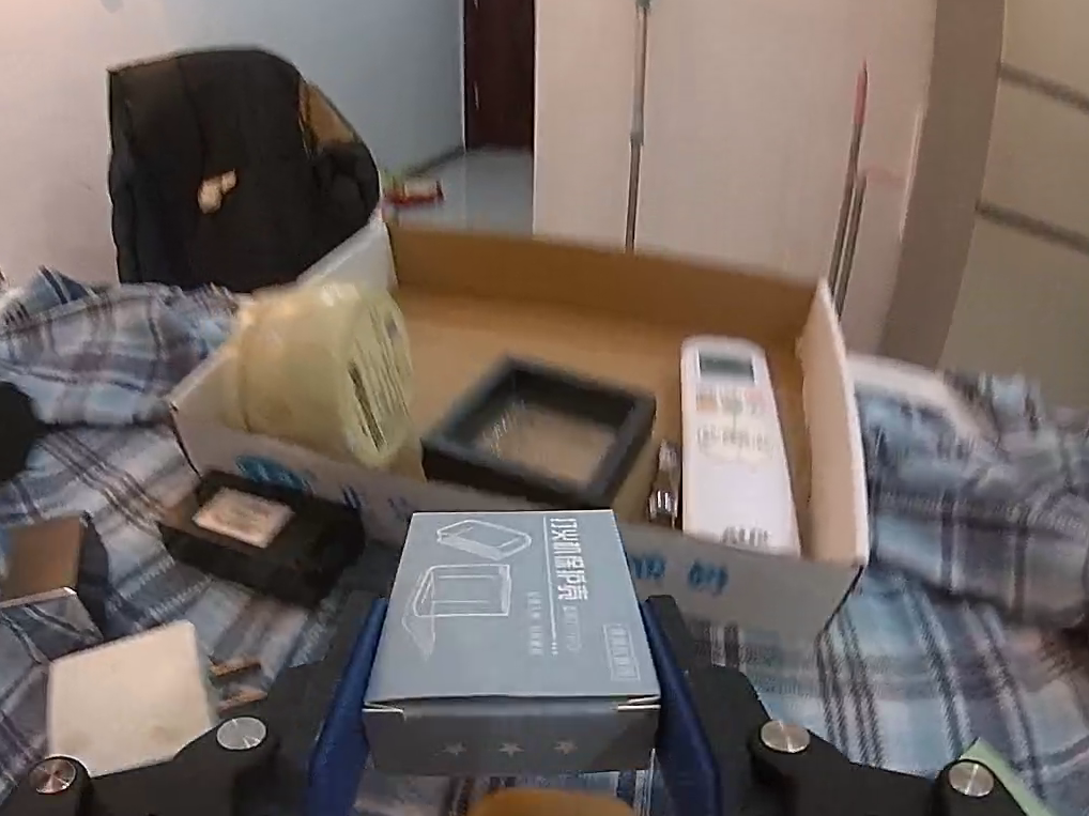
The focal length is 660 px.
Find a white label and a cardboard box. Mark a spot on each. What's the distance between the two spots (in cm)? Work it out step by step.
White label: at (236, 516), depth ≈ 20.8 cm
Cardboard box: at (516, 650), depth ≈ 10.4 cm
Difference across the image ≈ 9.2 cm
Depth difference = 20.8 − 10.4 = 10.4 cm
Total distance = √(difference across the image² + depth difference²) = √(9.2² + 10.4²) = 13.9 cm
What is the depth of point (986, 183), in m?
0.823
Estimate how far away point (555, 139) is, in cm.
150.3
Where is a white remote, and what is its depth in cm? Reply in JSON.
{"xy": [735, 491], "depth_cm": 21.8}
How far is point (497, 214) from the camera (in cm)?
296.5
